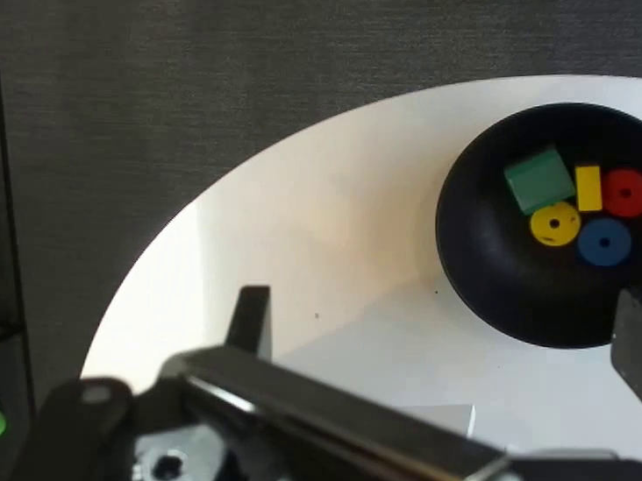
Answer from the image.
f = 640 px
- Distance of the spot at pixel (x=258, y=372) relative to the spot at pixel (x=355, y=374) (feet)?
- approximately 1.6 ft
- what is distance of the spot at pixel (x=355, y=374) to the camera
Answer in feet.
- approximately 1.9 ft
- Say how much deeper the spot at pixel (x=36, y=142) sits than the spot at pixel (x=258, y=372). Answer in feet.
- approximately 4.8 ft
- Using depth, how far is the spot at pixel (x=339, y=293) from the spot at pixel (x=310, y=19) (feet)?
- approximately 2.7 ft
- closer to camera: the spot at pixel (x=74, y=371) or the spot at pixel (x=337, y=56)?
- the spot at pixel (x=337, y=56)
